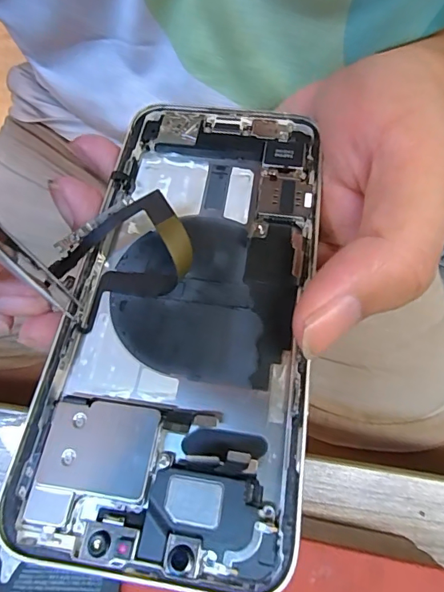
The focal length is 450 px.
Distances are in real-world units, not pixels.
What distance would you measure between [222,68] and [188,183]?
0.140 m

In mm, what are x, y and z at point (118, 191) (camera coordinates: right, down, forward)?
(-35, -37, 152)

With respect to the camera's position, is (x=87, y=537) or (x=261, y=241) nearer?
(x=87, y=537)

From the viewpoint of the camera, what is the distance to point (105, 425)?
0.121 metres

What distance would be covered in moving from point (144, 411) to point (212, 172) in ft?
0.280

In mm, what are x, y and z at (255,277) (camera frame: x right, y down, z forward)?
(11, -7, 141)

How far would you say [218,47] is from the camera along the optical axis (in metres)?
0.247

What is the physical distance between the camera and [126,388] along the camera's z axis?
0.423 ft

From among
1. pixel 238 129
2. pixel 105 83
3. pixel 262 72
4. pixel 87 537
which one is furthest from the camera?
pixel 105 83

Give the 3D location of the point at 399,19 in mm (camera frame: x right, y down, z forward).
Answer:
(93, -146, 220)

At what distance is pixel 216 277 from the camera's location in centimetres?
14.1

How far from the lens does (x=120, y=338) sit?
0.445 feet

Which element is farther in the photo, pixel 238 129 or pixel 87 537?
pixel 238 129

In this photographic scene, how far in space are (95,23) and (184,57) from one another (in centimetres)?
6.1

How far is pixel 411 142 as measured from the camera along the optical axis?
0.390ft

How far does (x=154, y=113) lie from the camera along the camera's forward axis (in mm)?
166

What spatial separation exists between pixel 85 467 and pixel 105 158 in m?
0.100

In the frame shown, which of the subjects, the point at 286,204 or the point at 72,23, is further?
the point at 72,23

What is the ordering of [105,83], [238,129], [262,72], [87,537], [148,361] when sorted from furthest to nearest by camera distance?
[105,83], [262,72], [238,129], [148,361], [87,537]

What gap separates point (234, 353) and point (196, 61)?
0.664ft

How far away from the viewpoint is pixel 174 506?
0.112 m

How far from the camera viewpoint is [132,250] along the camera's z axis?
5.81 inches

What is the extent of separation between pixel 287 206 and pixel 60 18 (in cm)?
22.4
